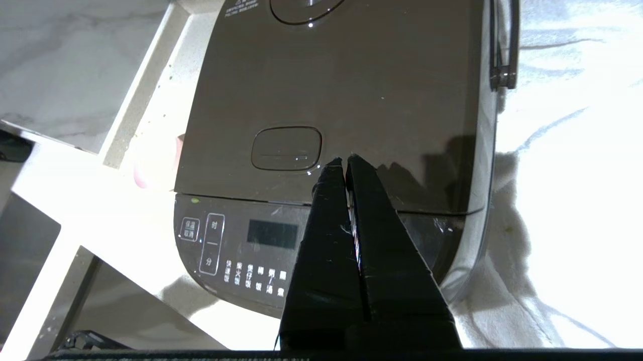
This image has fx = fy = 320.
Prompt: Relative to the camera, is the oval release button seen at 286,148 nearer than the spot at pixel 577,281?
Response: Yep.

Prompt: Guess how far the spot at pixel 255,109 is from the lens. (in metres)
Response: The depth is 0.257 m.

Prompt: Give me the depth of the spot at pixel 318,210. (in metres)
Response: It's roughly 0.106 m from the lens.

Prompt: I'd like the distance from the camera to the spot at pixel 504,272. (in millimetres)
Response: The spot at pixel 504,272 sits about 316 mm away.

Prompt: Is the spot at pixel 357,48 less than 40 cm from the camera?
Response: Yep.

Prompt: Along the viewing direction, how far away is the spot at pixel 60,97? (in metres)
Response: That's 0.605 m.

